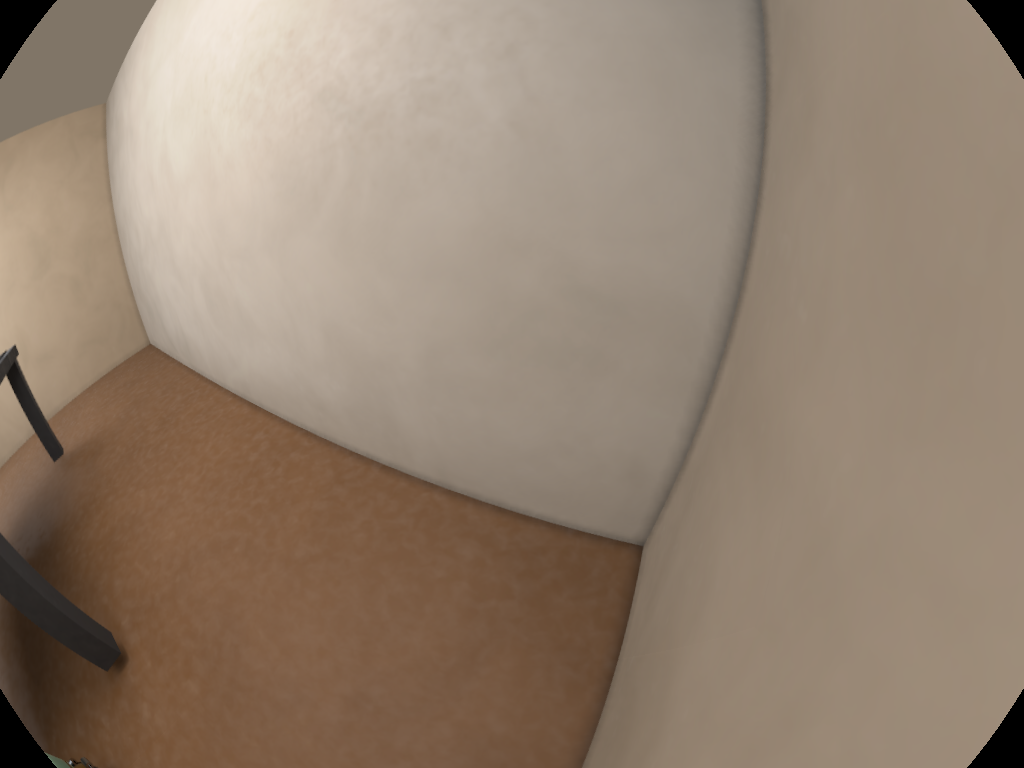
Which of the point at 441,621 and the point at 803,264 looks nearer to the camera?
the point at 803,264

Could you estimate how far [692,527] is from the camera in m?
0.50

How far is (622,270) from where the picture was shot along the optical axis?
55.9 centimetres

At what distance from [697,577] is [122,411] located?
2.92 metres

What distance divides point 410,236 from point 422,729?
1.05 meters

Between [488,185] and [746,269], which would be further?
[488,185]

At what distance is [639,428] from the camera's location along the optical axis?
0.71m

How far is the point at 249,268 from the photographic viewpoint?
936mm

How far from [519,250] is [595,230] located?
0.465ft

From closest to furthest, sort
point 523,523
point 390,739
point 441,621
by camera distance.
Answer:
point 390,739 < point 441,621 < point 523,523

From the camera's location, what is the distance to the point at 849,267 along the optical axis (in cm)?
17.6

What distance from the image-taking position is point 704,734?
0.559ft

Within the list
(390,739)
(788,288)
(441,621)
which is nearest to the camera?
(788,288)

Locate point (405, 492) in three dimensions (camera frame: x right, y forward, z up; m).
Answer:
(-0.339, 1.075, -0.346)

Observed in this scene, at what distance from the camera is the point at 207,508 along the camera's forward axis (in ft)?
3.00

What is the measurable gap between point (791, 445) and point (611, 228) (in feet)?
1.39

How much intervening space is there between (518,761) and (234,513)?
3.708 ft

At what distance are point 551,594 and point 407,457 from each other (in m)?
0.60

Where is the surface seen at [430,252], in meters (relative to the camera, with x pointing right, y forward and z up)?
(-0.164, 0.676, 0.264)

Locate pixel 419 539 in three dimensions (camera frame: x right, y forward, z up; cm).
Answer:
(-26.3, 93.1, -44.1)

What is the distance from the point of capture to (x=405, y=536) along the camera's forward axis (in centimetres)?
93.7

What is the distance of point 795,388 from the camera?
261 mm

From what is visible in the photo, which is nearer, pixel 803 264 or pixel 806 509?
pixel 806 509
